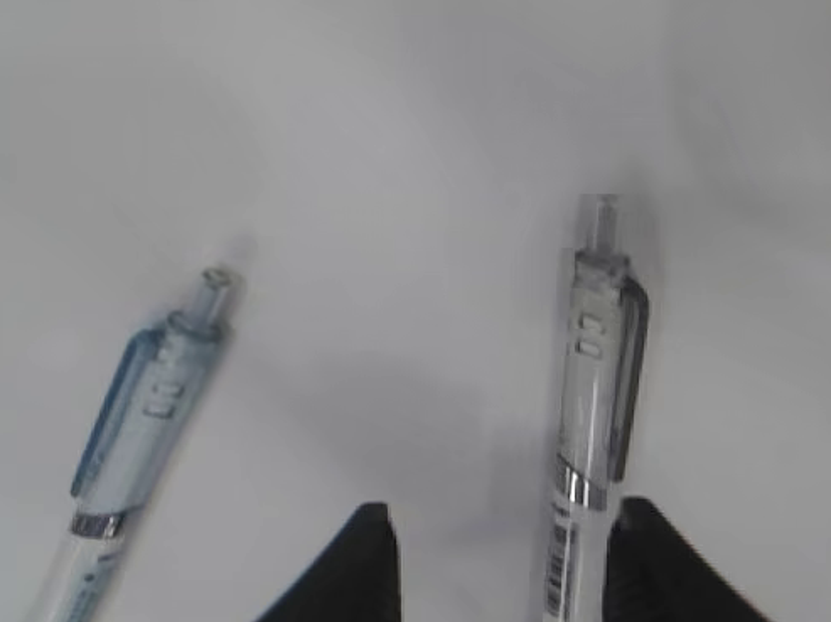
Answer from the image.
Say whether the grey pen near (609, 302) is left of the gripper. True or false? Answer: false
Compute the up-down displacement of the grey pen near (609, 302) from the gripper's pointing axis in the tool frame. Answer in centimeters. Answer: up by 1.6 cm
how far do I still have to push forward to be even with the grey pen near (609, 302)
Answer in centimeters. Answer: about 4.9 cm
